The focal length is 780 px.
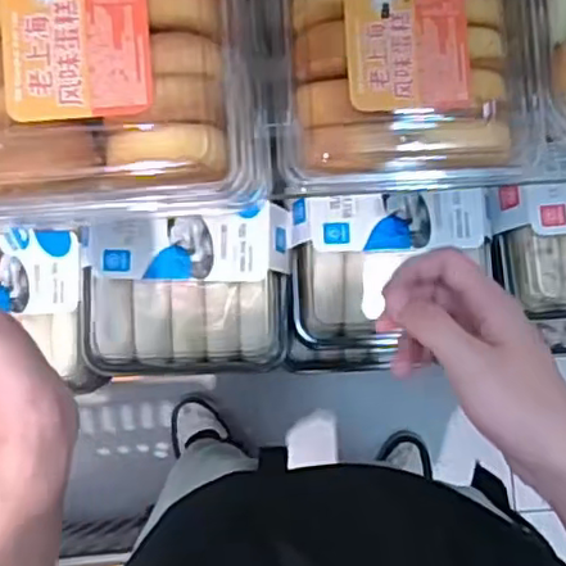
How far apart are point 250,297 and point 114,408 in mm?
795

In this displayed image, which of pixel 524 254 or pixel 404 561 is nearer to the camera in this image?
pixel 404 561

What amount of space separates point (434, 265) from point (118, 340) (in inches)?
11.21

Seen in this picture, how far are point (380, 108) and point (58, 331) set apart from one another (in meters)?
0.361

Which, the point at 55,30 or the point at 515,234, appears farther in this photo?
the point at 515,234

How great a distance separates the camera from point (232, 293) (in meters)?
0.583

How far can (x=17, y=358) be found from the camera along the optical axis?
1.154 ft

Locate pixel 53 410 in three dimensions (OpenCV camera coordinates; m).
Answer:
(-0.106, 0.059, 0.364)

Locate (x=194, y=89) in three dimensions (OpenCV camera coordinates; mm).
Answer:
(-43, -94, 375)

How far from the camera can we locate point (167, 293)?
22.89 inches

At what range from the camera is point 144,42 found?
0.373 m

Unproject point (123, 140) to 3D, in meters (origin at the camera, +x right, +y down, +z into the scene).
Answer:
(-0.078, -0.070, 0.381)

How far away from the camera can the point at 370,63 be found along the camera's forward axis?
0.438m

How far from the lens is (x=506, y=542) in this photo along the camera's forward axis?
0.534 metres

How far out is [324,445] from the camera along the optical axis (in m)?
1.329

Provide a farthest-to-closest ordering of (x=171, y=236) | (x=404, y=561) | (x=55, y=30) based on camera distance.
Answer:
1. (x=171, y=236)
2. (x=404, y=561)
3. (x=55, y=30)

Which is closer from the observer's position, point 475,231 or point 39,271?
point 475,231

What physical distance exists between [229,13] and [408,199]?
24.6 cm

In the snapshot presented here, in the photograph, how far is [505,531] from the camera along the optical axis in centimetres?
54.9

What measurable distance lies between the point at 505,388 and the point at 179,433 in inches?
38.69

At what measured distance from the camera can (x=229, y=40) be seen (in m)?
0.380

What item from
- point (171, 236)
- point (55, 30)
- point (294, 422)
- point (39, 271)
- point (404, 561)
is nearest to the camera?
point (55, 30)

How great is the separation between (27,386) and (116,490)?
99.9cm
